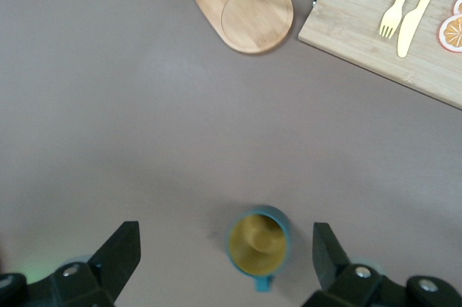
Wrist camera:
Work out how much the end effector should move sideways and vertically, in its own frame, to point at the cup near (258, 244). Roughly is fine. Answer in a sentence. The in-plane displacement from the gripper axis to the cup near (258, 244) amounts to 3 centimeters right and 15 centimeters down.
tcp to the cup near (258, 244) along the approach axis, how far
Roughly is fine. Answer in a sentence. Counting only the direction the gripper points, the cup near (258, 244) is ahead of the jaw tips by 29 centimeters.
